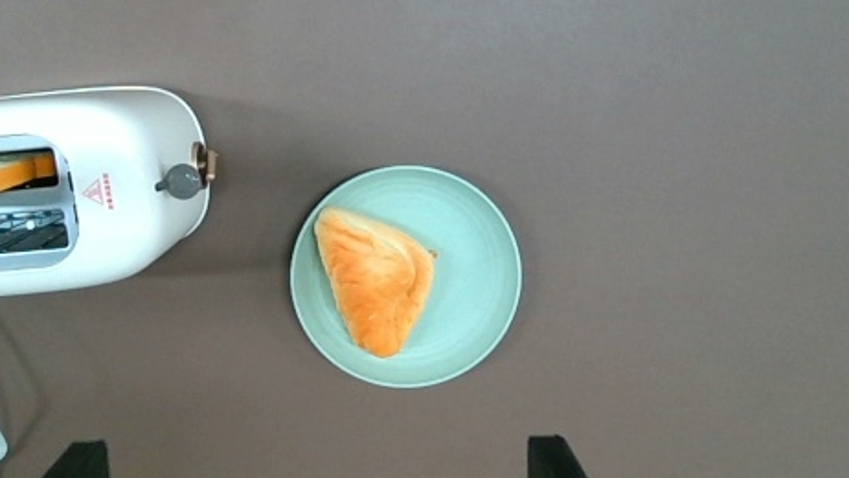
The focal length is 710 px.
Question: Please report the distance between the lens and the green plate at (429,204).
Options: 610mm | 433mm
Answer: 610mm

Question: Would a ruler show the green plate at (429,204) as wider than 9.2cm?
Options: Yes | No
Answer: Yes

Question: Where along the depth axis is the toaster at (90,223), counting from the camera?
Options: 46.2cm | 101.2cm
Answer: 46.2cm

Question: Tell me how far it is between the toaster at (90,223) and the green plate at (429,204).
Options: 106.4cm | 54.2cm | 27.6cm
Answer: 27.6cm

